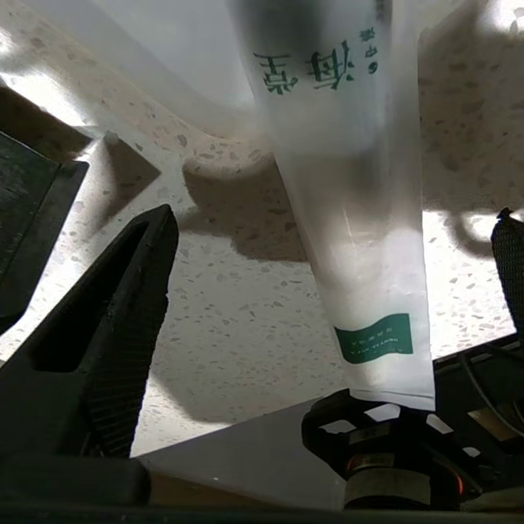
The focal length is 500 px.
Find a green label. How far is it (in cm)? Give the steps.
Location: (382, 338)
Edge pixels: (339, 345), (410, 332)
Size in pixels = √((410 - 339)² + (345 - 332)²) = 72 px
Real size ≈ 2.6 cm
Distance = focal length · real size / size in pixels = 500 · 2.6 / 72 = 18.1 cm
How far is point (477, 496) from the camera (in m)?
0.400
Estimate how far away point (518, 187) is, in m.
0.136
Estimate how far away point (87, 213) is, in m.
0.155
